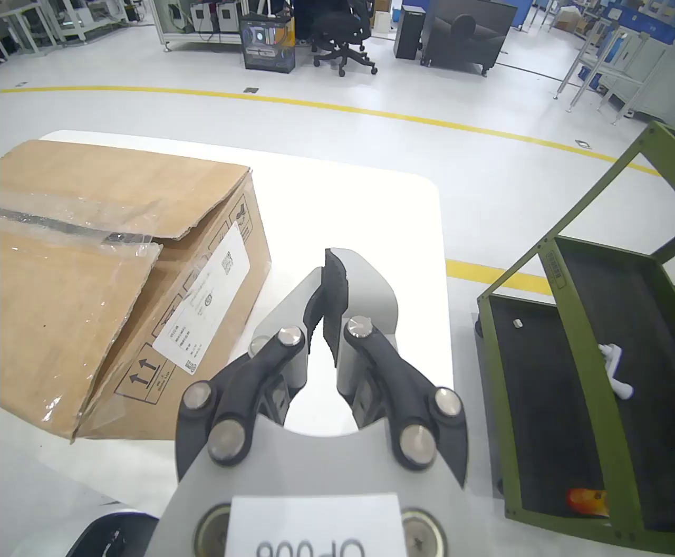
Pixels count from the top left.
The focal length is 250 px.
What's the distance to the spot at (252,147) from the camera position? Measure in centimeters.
163.4 centimeters, roughly.
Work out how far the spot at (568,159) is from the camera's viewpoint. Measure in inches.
Roughly 68.9 inches from the viewpoint.
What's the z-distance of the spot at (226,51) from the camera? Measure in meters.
It's roughly 2.653 meters from the lens.
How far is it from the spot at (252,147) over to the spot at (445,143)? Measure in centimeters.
Best guess: 135.8 centimeters.
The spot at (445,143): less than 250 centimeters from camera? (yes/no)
Yes.
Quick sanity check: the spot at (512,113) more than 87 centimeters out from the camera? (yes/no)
Yes.
